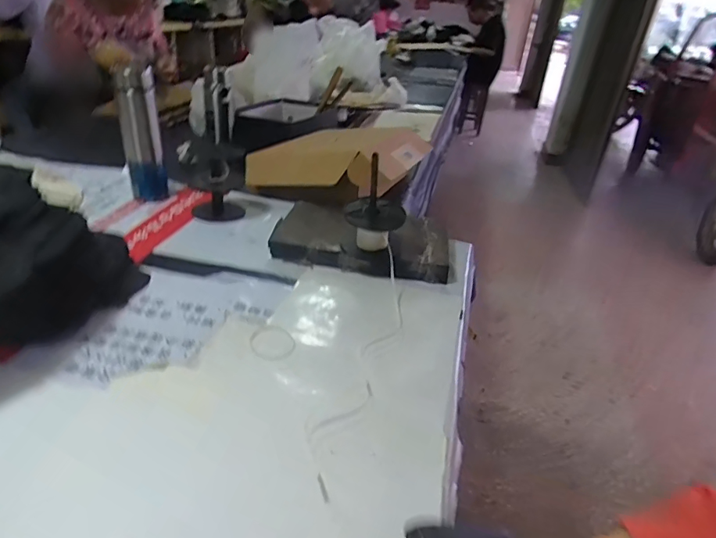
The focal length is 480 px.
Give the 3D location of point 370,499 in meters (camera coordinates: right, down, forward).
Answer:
(0.011, 0.205, 0.431)

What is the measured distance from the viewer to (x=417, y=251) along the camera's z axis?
0.85 metres

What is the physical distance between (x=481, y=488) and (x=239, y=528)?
1219mm

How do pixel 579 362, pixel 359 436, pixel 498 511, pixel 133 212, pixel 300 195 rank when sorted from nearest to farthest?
pixel 359 436, pixel 133 212, pixel 300 195, pixel 498 511, pixel 579 362

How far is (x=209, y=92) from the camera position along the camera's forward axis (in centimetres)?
120.5

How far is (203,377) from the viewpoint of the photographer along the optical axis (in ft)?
1.78

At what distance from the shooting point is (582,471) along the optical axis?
1528 mm

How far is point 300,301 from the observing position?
27.90 inches

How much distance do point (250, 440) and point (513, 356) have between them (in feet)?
5.68

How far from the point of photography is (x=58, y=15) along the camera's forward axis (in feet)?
5.19

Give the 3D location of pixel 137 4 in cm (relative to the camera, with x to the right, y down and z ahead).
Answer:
(-71.8, -86.0, 157.2)

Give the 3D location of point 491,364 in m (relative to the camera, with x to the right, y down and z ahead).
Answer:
(0.529, 0.380, 1.919)

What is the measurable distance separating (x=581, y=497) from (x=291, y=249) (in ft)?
4.00

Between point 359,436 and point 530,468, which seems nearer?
point 359,436

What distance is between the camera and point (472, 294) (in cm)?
91.5

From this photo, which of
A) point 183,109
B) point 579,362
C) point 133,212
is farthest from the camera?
point 579,362

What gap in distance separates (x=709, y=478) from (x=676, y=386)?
1.545 ft

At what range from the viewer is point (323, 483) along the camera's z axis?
0.44 m

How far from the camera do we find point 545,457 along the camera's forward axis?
156.8cm

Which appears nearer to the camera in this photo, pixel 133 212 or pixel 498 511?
pixel 133 212

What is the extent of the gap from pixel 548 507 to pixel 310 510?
124.0 centimetres

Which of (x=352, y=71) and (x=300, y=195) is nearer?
(x=300, y=195)

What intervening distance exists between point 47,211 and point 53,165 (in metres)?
0.54
